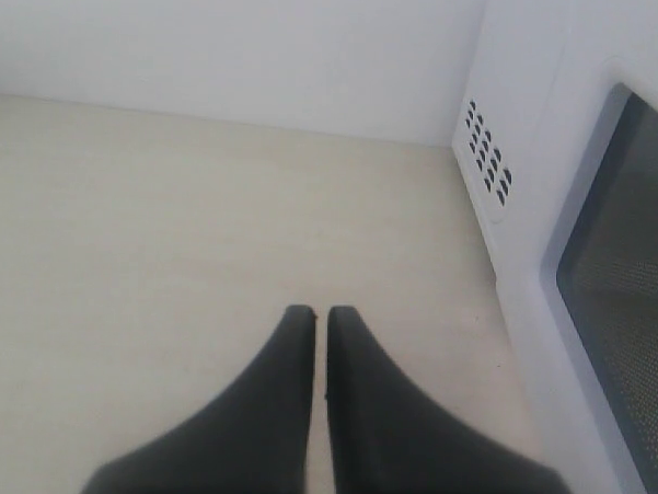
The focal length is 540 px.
The microwave at (527, 180) sits 15.6 in from the camera.
Checking point (224, 312) against point (72, 141), the farther from the camera turns out to be point (72, 141).
The depth at point (459, 401) is 14.0 in.
The distance between the lens and point (462, 36) is 22.9 in.
Measured from the camera, point (145, 58) is 24.8 in away.
